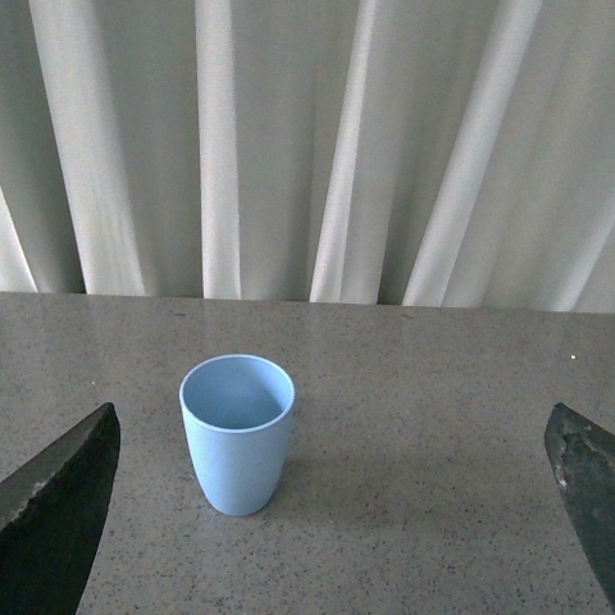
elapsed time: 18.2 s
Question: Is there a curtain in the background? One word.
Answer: Yes

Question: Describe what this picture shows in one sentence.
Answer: A light blue cup stands on a speckled grey-brown surface in front of pale curtains, with dark gripper fingers at the left and right edges.

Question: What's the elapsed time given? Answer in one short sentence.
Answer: The elapsed time is 18.2 s.

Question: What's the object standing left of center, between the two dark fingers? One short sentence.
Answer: It's a light blue cup.

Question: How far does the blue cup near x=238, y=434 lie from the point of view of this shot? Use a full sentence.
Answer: The range from the camera to the blue cup near x=238, y=434 is 31.4 cm.

